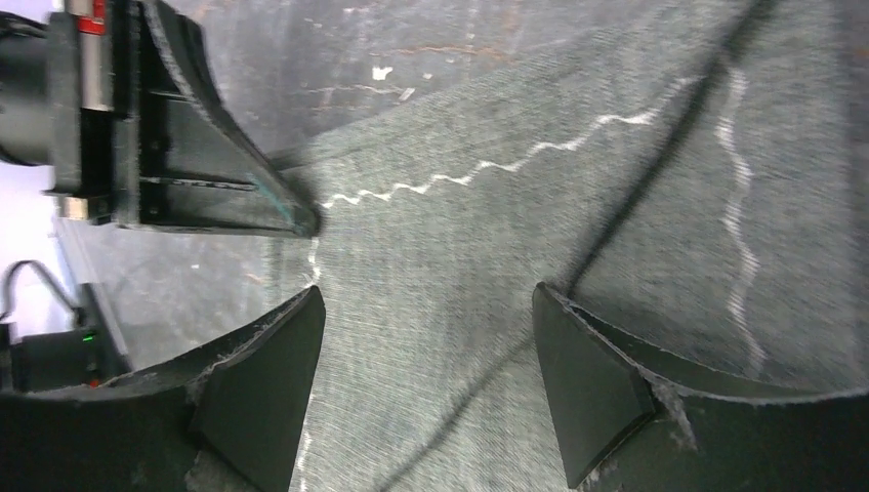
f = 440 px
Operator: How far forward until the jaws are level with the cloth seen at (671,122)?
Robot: approximately 3.0 centimeters
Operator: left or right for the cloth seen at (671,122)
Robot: right
